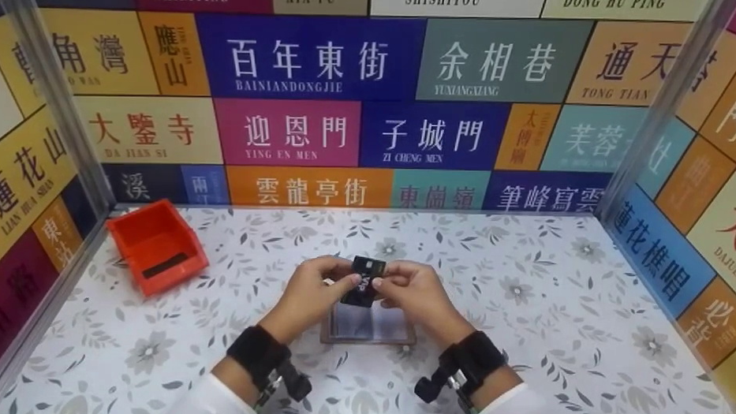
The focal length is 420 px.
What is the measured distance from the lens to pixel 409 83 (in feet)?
2.73

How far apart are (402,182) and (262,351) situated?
564 mm

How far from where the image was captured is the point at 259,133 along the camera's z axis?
893 mm

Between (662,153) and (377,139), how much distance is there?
0.59 meters

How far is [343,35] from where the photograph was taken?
0.76 metres

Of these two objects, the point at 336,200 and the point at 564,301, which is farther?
the point at 336,200

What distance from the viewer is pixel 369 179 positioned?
0.98 metres

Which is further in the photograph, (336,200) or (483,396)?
(336,200)

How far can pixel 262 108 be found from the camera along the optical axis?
85.6cm

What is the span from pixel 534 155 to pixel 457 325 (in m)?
0.53

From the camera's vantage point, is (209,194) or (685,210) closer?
(685,210)

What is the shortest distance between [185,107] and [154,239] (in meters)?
0.28

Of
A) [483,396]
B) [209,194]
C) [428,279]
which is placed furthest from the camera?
[209,194]

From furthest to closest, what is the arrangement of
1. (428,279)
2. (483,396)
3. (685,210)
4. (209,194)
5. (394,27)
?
(209,194), (685,210), (394,27), (428,279), (483,396)

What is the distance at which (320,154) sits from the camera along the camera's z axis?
0.94 metres

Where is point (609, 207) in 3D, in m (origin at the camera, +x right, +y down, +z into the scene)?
(0.579, 0.000, 1.042)

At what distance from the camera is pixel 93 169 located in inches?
35.87

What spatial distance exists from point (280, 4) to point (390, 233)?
20.01 inches

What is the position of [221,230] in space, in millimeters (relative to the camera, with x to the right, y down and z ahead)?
(-323, 51, 901)

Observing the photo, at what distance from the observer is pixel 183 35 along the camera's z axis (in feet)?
2.44

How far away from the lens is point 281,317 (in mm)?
572

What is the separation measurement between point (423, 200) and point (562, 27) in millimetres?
456

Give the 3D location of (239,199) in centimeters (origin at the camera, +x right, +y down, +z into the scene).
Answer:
(-31.6, -1.9, 99.6)
